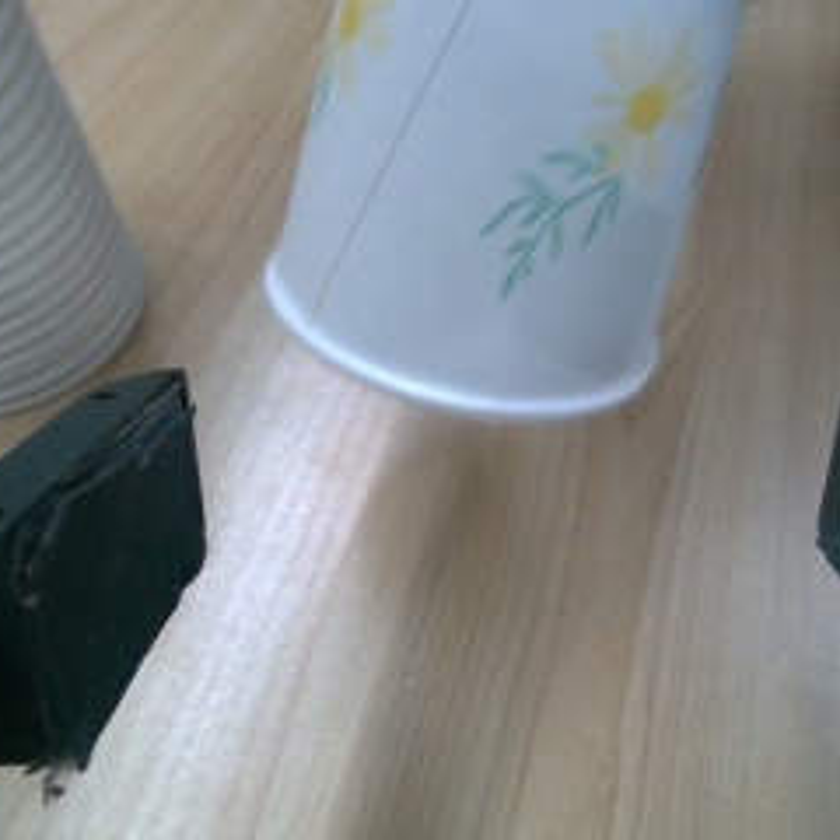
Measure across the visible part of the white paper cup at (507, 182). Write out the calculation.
Actual span ≈ 6.0 cm
Endpoints: (309, 133), (683, 227)
Span in pixels = √((683 − 309)² + (227 − 133)²) = 386 px
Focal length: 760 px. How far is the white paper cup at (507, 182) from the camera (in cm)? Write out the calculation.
Depth = focal length × actual span / span in pixels = 760 × 6.0 / 386 = 11.8 cm
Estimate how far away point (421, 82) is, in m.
0.10
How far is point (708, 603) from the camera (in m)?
0.17
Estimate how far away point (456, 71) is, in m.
0.10
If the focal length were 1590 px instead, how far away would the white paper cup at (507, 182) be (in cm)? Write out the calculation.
Depth = focal length × actual span / span in pixels = 1590 × 6.0 / 386 = 24.7 cm
